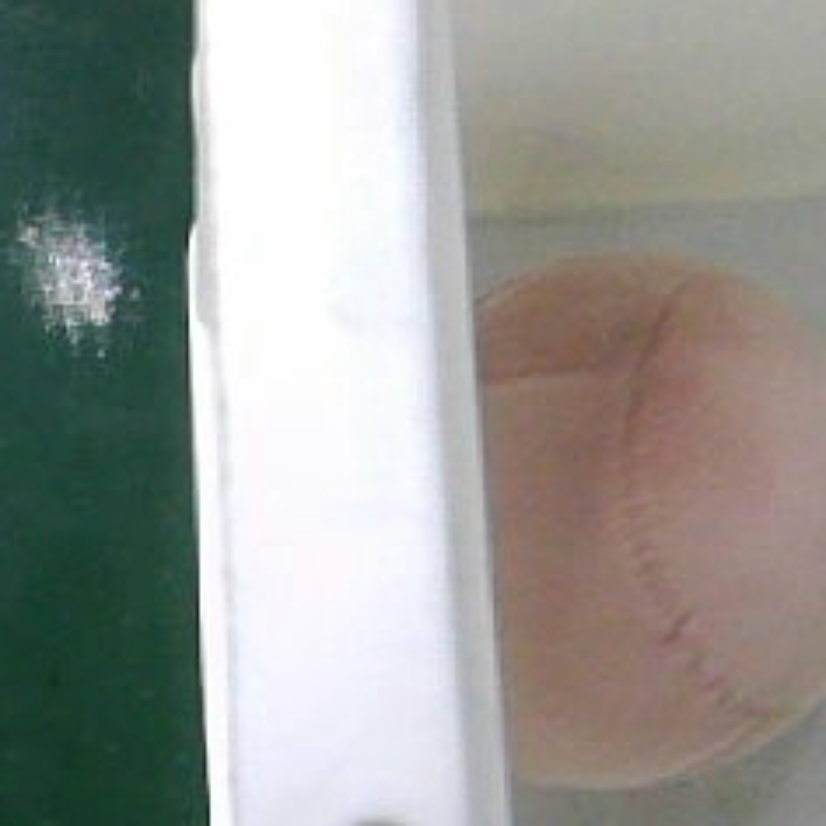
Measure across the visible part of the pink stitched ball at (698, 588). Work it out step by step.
True span ≈ 8.3 cm
Edges: (670, 260), (714, 766)
Span in pixels = √((714 − 670)² + (766 − 260)²) = 508 px
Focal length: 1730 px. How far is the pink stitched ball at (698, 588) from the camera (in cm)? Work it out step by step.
Distance from the camera = focal length × true span ÷ span in pixels = 1730 × 8.3 ÷ 508 = 28.3 cm
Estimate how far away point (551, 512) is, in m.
0.27
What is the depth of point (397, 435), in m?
0.12
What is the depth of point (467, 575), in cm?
11.5
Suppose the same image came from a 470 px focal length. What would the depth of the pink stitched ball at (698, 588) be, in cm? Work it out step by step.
Distance from the camera = focal length × true span ÷ span in pixels = 470 × 8.3 ÷ 508 = 7.7 cm
